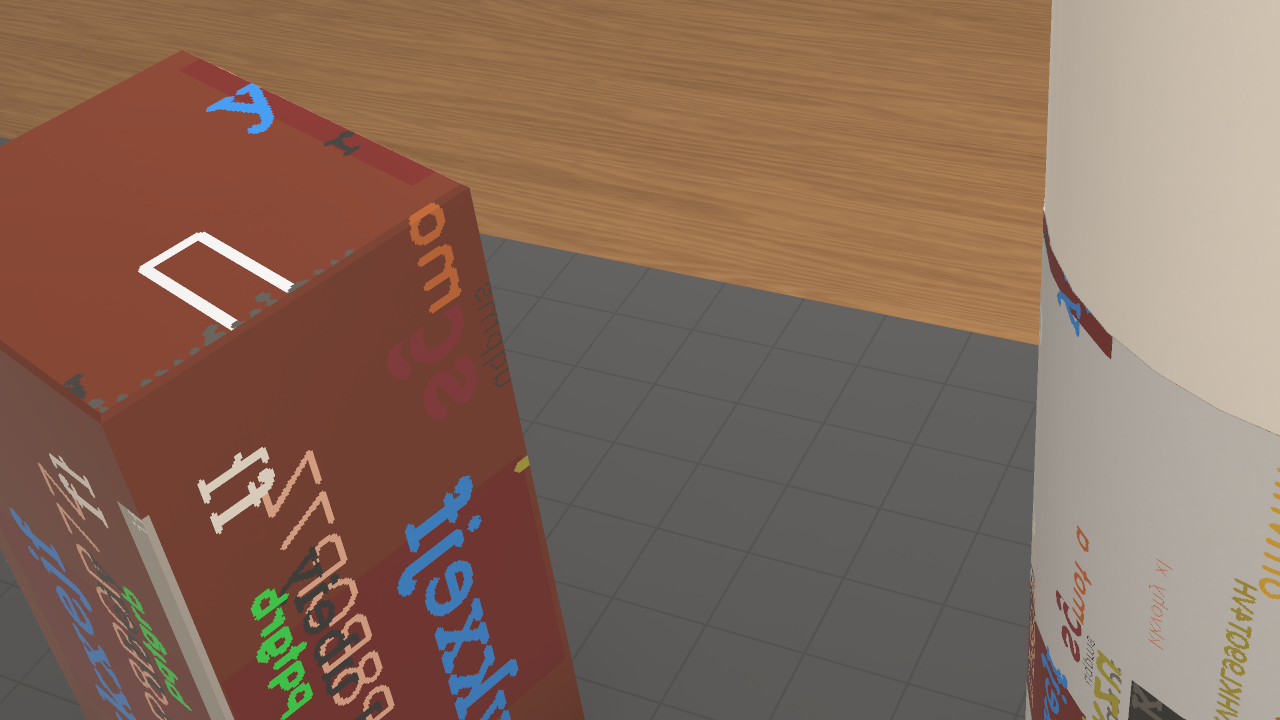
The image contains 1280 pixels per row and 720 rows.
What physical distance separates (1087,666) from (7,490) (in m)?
0.173

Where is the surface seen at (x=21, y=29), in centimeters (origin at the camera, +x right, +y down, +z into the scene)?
(-72.8, -38.9, 205.2)

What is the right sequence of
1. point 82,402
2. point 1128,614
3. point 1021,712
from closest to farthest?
point 1128,614 < point 82,402 < point 1021,712

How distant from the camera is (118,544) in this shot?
0.824 ft

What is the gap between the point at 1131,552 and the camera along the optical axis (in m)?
0.191

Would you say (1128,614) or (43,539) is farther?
(43,539)

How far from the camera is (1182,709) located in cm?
19.6

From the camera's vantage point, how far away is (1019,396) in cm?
40.3

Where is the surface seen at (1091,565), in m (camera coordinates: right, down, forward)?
(0.052, 0.024, 0.201)

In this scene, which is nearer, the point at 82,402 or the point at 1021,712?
the point at 82,402

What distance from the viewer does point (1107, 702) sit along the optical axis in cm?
21.0

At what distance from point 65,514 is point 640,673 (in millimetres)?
130

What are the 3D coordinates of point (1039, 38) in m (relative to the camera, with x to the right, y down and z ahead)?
(0.405, -0.326, 1.765)

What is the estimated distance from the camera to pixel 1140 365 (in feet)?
0.575

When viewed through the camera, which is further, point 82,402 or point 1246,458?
point 82,402

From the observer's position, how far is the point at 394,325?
0.256m

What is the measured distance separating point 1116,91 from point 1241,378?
0.097 ft

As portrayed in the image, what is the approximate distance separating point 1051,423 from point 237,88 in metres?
0.150

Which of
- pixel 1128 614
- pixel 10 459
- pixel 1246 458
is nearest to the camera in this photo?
pixel 1246 458

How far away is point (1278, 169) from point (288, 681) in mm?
175

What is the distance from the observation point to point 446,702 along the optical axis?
0.301 m

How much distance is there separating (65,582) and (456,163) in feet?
4.740

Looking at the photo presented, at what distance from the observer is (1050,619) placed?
22.0 centimetres
